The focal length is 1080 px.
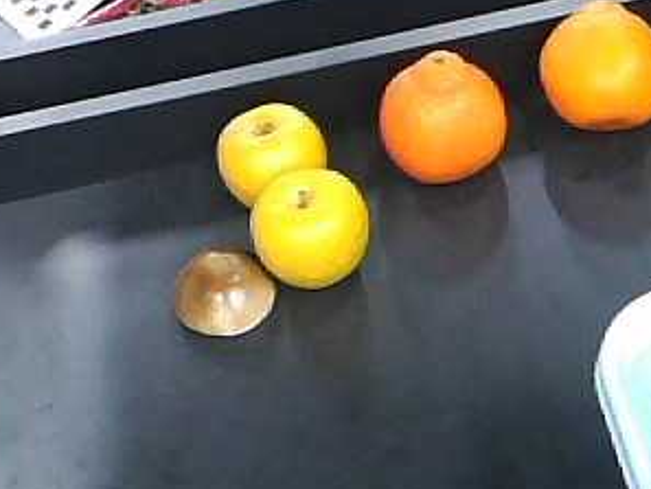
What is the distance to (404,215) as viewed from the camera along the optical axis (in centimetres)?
78.8

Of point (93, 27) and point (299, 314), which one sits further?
point (93, 27)

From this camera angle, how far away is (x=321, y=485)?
64.9 centimetres

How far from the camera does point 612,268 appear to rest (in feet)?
2.37

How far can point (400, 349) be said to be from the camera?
2.318ft

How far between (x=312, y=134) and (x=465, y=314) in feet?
0.57

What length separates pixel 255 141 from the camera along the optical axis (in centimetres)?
77.3

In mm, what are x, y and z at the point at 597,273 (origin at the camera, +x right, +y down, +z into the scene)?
(179, 19, 723)

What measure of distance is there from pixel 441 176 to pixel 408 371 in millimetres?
156

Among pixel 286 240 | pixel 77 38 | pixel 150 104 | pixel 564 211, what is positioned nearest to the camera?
pixel 286 240

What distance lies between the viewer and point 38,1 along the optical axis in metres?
1.05

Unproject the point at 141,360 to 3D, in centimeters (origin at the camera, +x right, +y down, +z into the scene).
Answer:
(-12.3, 7.7, 73.6)

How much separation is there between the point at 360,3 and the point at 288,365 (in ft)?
1.13

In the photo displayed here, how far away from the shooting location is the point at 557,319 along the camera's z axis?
2.306 ft

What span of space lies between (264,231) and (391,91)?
148mm

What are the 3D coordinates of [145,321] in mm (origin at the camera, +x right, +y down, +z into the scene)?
(-124, 53, 759)

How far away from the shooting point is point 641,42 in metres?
0.76

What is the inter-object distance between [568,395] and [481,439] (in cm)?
6.0

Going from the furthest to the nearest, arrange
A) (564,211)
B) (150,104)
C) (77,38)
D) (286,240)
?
(77,38) → (150,104) → (564,211) → (286,240)

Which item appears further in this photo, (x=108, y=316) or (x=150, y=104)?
(x=150, y=104)

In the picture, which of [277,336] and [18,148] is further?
[18,148]

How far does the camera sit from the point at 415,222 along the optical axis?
781 mm

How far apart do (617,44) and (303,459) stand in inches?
14.04
